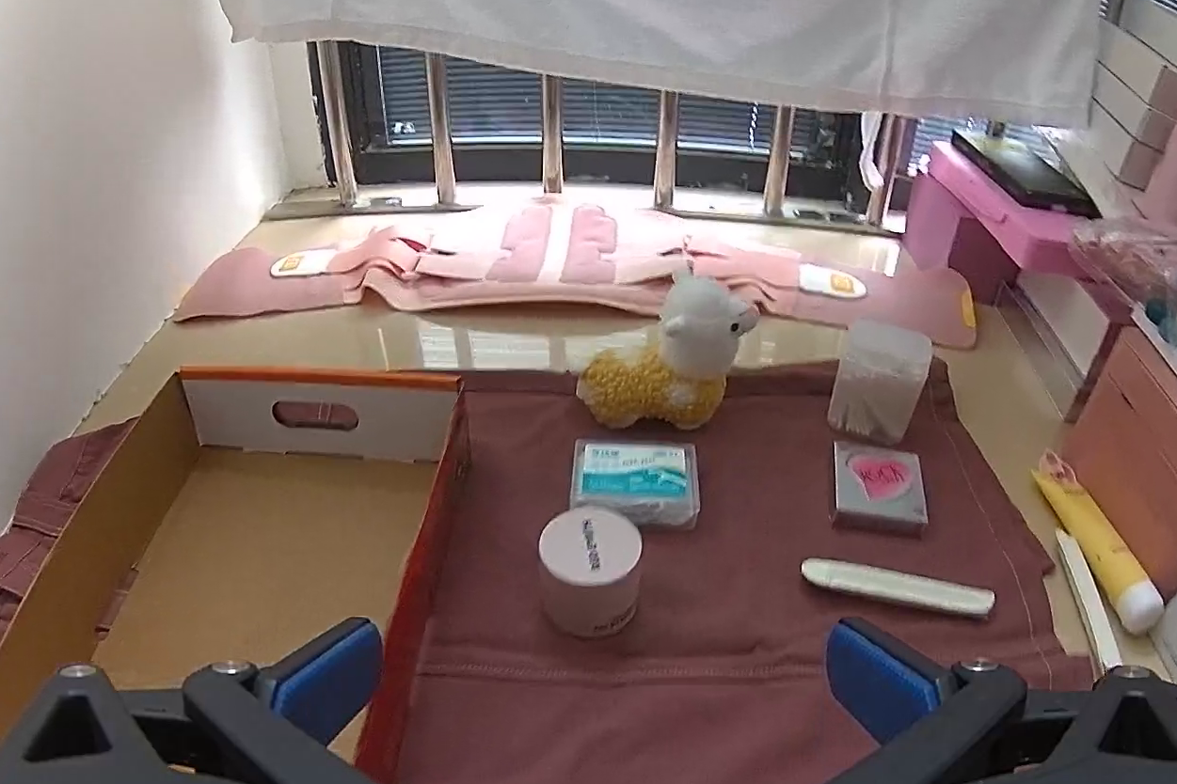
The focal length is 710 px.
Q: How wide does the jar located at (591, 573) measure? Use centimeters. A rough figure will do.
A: About 5 centimeters, judging by the image.
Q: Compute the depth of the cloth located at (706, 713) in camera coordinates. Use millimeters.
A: About 348 millimeters from the camera.
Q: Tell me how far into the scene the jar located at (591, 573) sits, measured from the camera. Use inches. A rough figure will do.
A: Close to 14 inches.
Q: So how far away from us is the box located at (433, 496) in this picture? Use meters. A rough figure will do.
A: Somewhere near 0.37 meters.
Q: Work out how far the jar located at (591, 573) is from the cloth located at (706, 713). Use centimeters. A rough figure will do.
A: Somewhere around 10 centimeters.
